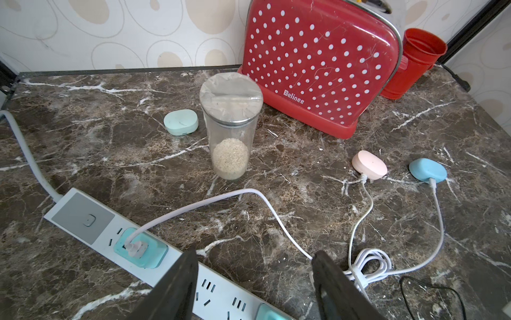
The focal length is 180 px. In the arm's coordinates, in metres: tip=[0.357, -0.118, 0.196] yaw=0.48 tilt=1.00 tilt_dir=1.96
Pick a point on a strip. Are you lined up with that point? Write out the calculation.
Strip: pixel (83, 219)
Where the gripper would land if lowered vertically: (236, 267)
Error right in the picture ≈ -0.203 m
Error up in the picture ≈ 0.052 m
Picture right, in the arm's axes = (cos(yaw), sin(yaw)) = (cos(0.48), sin(0.48)) = (0.887, 0.462)
Picture up, in the arm's axes = (-sin(yaw), cos(yaw)) = (-0.462, 0.887)
Move = error right × picture right + error up × picture up = -0.203 × (0.887, 0.462) + 0.052 × (-0.462, 0.887) = (-0.204, -0.048) m
Goal = tip + move = (0.357, -0.118) + (-0.204, -0.048) = (0.153, -0.166) m
Distance to move = √((-0.204)² + (-0.048)²) = 0.210 m
Lined up (within 0.02 m)? 0.210 ≥ 0.02, so no
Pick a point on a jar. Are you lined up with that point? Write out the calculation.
Jar: pixel (230, 130)
Where the gripper would land if lowered vertically: (236, 267)
Error right in the picture ≈ -0.018 m
Error up in the picture ≈ 0.117 m
Picture right, in the arm's axes = (cos(yaw), sin(yaw)) = (cos(0.48), sin(0.48)) = (0.887, 0.462)
Picture up, in the arm's axes = (-sin(yaw), cos(yaw)) = (-0.462, 0.887)
Move = error right × picture right + error up × picture up = -0.018 × (0.887, 0.462) + 0.117 × (-0.462, 0.887) = (-0.070, 0.095) m
Goal = tip + move = (0.357, -0.118) + (-0.070, 0.095) = (0.287, -0.023) m
Distance to move = √((-0.070)² + 0.095²) = 0.118 m
Lined up (within 0.02 m)? 0.118 ≥ 0.02, so no
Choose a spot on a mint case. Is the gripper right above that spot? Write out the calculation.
Mint case: pixel (181, 122)
Where the gripper would land if lowered vertically: (236, 267)
Error right in the picture ≈ -0.111 m
Error up in the picture ≈ 0.214 m
Picture right, in the arm's axes = (cos(yaw), sin(yaw)) = (cos(0.48), sin(0.48)) = (0.887, 0.462)
Picture up, in the arm's axes = (-sin(yaw), cos(yaw)) = (-0.462, 0.887)
Move = error right × picture right + error up × picture up = -0.111 × (0.887, 0.462) + 0.214 × (-0.462, 0.887) = (-0.197, 0.139) m
Goal = tip + move = (0.357, -0.118) + (-0.197, 0.139) = (0.160, 0.021) m
Distance to move = √((-0.197)² + 0.139²) = 0.241 m
Lined up (within 0.02 m)? 0.241 ≥ 0.02, so no
